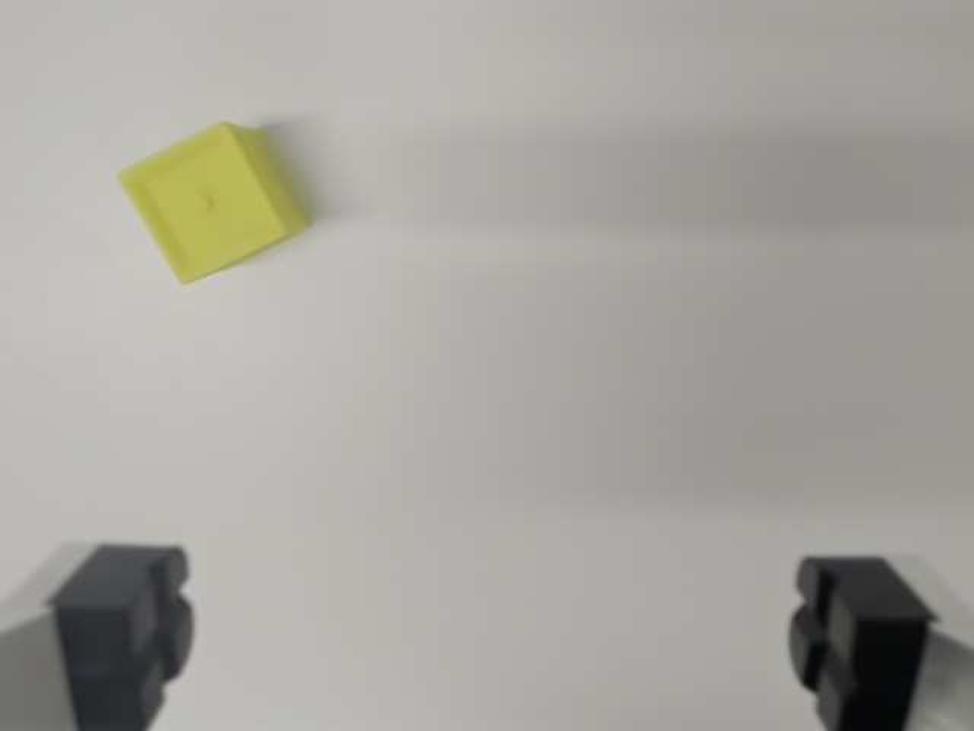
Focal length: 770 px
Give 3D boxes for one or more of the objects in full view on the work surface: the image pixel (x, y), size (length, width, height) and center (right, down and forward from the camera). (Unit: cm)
- yellow cube: [218, 197]; [5.8, 5.5, 5.1]; [-12.4, -7.8, 37.2] cm

